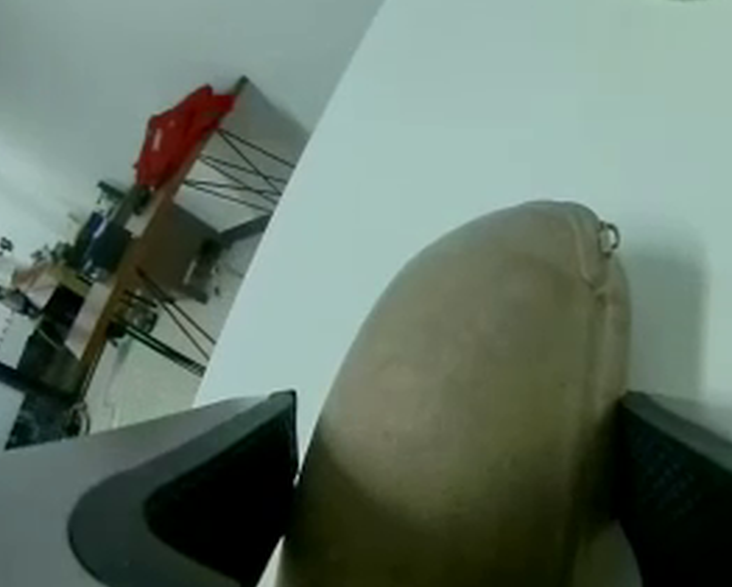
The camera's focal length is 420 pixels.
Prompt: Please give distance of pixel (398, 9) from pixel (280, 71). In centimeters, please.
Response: roughly 98.8 cm

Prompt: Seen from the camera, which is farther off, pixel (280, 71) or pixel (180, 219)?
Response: That would be pixel (180, 219).

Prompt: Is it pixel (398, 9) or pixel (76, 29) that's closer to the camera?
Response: Pixel (398, 9) is nearer the lens.

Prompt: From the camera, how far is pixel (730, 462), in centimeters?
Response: Approximately 6.1 cm.

